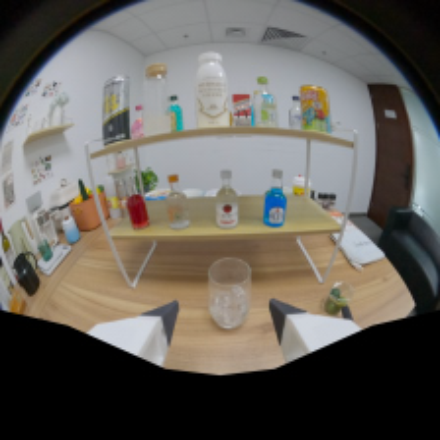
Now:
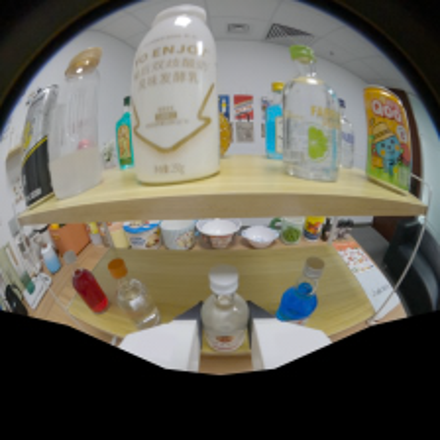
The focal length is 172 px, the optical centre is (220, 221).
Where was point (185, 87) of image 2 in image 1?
[219, 98]
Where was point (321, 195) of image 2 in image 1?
[262, 127]
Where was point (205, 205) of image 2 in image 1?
[227, 130]
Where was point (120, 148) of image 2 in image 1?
[170, 123]
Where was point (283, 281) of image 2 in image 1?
hidden
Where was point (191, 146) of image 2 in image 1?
[221, 116]
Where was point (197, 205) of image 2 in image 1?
[225, 130]
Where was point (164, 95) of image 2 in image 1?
[212, 100]
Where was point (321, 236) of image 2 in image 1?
hidden
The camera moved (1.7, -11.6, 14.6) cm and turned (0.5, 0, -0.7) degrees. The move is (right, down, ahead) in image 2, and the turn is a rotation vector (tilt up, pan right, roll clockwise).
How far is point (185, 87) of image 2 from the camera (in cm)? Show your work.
Same point in image 1: (219, 98)
Lens distortion: too large to triangulate
Depth ≈ 6.0 cm
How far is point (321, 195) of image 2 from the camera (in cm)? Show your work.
Same point in image 1: (262, 127)
Lens distortion: too large to triangulate
Depth ≈ 6.3 cm
